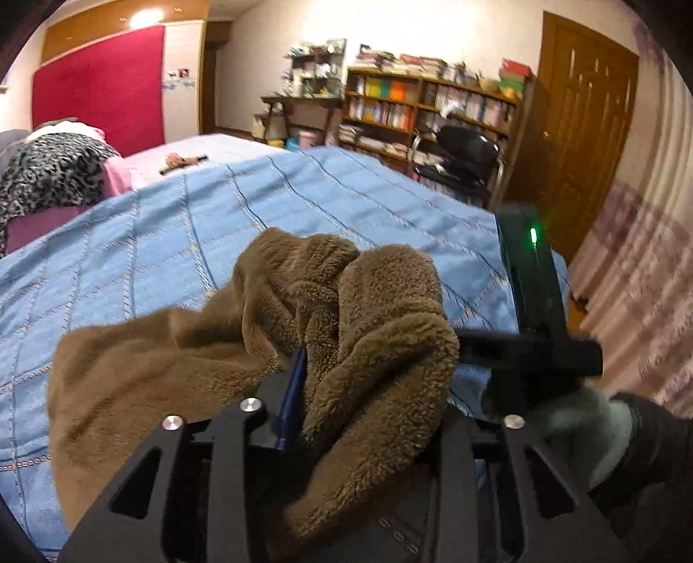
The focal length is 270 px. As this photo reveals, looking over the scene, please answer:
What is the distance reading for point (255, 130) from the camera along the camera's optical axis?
3.079 meters

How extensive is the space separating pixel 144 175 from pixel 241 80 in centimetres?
351.8

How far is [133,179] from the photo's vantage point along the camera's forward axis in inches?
44.67

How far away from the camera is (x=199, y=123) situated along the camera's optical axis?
2795mm

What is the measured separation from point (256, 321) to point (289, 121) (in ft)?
12.010

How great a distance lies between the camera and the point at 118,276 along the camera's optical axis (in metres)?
0.318

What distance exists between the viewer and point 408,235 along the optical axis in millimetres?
472

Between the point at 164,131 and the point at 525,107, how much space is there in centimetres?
365.6

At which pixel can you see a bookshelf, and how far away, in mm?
[428, 108], 1664 mm

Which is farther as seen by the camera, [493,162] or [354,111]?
[354,111]

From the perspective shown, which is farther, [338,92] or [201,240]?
[338,92]

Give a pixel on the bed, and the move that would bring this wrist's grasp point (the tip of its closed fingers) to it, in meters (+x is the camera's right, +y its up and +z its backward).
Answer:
[182,242], offset (-0.282, 0.110, -0.272)

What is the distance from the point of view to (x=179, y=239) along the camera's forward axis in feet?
1.347

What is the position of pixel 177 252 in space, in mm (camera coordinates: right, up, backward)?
(-275, 55, -381)

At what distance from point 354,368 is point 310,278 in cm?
4.9

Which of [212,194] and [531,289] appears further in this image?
[212,194]

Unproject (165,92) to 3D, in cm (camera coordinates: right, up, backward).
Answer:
(-216.9, 235.9, -205.6)

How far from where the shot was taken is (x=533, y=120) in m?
1.213

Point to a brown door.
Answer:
(581, 116)

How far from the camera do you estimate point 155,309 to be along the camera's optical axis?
0.285 meters
